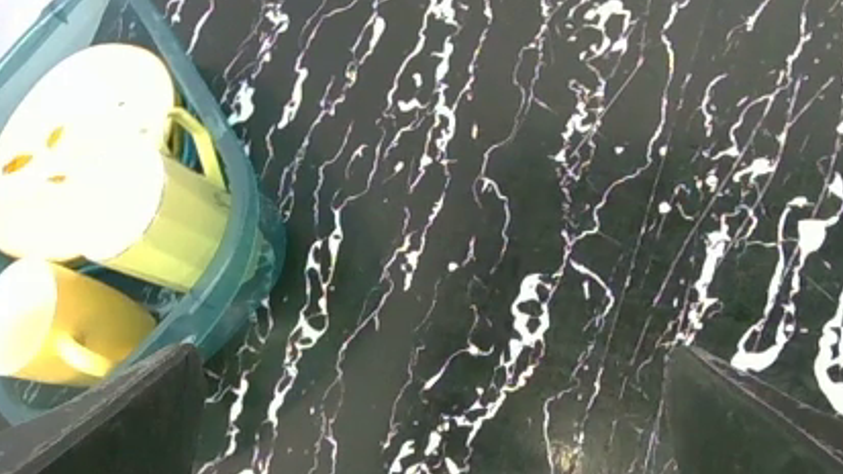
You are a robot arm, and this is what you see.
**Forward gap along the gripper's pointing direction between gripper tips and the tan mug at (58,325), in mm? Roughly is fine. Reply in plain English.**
About 221 millimeters.

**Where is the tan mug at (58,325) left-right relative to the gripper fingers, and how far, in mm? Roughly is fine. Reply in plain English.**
Something like 245 millimeters to the left.

